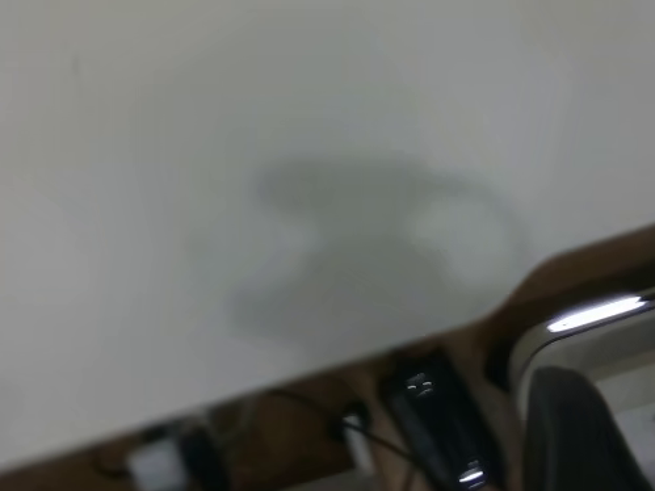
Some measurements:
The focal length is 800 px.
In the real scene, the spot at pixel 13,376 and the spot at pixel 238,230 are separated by 6.9 in, point to point.
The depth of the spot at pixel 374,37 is 19.1 in.
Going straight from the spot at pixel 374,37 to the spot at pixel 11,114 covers 9.1 in.
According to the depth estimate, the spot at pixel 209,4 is 19.3 in from the camera.
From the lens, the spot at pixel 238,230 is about 19.9 in away.
